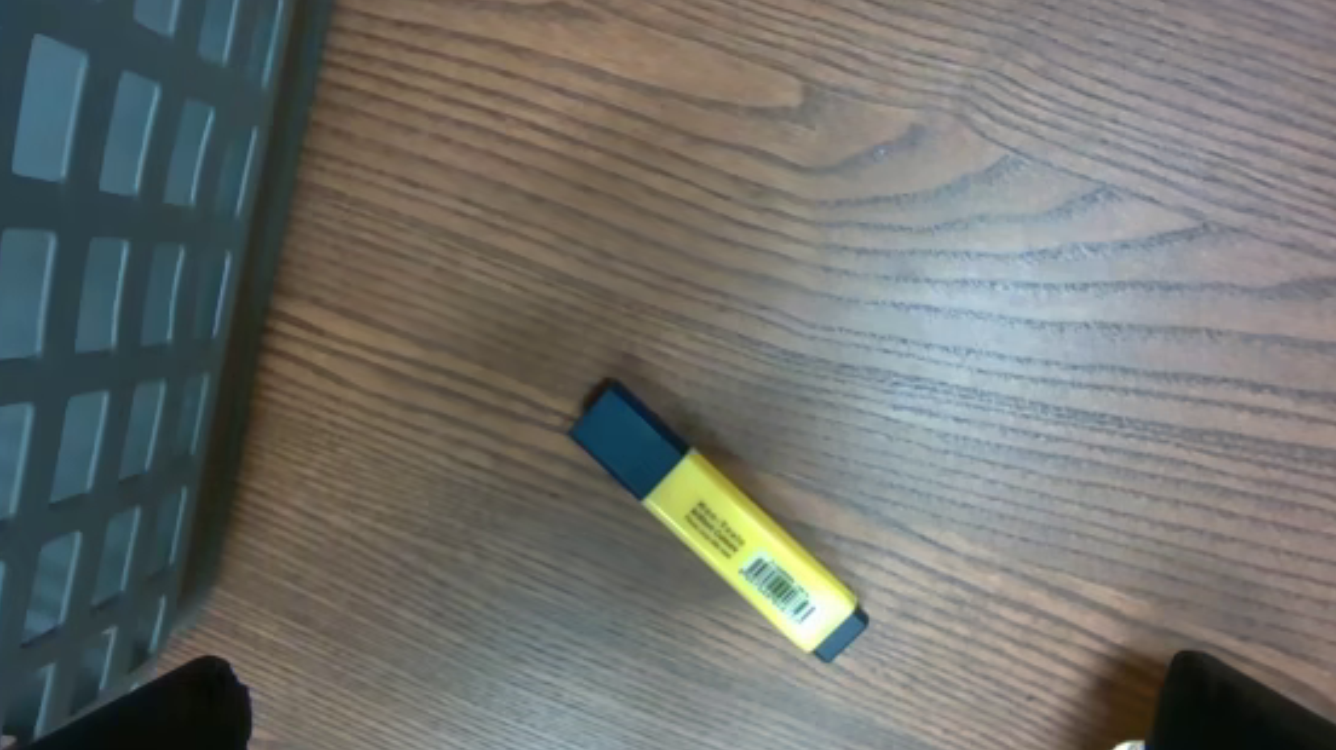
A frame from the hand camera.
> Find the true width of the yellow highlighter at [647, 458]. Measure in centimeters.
2.4 cm.
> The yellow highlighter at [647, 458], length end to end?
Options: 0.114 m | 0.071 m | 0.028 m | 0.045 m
0.114 m
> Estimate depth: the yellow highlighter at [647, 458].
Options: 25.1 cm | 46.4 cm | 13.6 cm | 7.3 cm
25.1 cm
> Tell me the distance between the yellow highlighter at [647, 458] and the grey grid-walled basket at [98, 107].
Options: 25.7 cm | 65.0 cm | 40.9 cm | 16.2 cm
16.2 cm
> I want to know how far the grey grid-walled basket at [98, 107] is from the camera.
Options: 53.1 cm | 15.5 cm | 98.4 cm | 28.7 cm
15.5 cm
